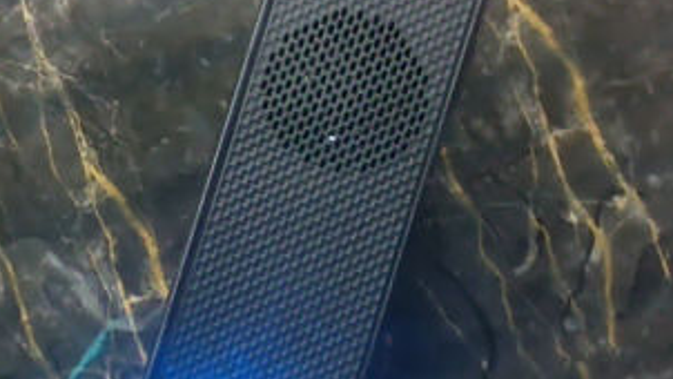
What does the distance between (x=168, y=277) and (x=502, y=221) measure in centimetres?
10.9

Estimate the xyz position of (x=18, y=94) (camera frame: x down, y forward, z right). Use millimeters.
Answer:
(-31, 316, -102)

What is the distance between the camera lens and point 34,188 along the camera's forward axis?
0.316 meters

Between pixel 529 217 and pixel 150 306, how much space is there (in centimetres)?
12.5

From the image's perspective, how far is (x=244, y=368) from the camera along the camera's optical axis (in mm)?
267

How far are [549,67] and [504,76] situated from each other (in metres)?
0.014

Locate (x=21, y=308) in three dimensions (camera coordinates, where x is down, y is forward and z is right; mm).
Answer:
(38, 315, -101)

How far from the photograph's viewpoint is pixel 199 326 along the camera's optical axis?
0.868 feet

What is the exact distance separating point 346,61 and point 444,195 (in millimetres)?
70

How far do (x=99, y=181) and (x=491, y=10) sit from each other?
0.450ft

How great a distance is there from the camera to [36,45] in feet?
1.041

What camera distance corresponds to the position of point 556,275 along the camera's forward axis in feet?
1.093

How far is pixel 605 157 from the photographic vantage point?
0.336 m

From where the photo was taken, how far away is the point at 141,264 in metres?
0.319

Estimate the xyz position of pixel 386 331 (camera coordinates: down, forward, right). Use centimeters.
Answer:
(4.5, 32.7, 1.6)

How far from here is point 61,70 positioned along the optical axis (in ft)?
1.043

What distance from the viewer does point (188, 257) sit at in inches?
10.41

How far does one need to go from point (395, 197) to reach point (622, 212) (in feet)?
0.318
